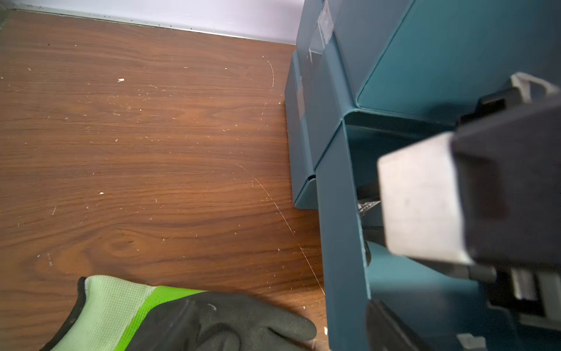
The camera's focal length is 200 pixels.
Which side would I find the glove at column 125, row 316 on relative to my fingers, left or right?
For the glove at column 125, row 316, it's left.
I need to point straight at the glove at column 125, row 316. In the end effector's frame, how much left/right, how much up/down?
It's 13.5 centimeters left and 7.9 centimeters down in the gripper's frame.
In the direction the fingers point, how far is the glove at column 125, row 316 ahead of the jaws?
Looks like 4.4 centimeters.
